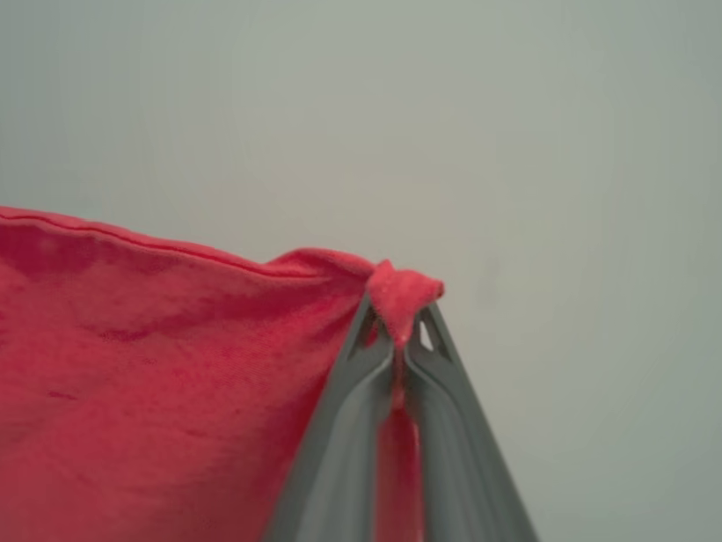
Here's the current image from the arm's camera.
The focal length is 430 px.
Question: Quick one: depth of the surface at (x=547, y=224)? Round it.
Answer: 15 in.

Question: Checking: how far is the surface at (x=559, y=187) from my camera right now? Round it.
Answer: 15 in.

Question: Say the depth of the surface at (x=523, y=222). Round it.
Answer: 15 in.

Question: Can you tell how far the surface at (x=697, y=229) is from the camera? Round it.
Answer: 14 in.

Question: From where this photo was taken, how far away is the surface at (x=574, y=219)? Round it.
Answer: 15 in.

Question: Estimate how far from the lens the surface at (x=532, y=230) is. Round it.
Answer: 15 in.

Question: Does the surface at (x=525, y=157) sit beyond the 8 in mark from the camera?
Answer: Yep.

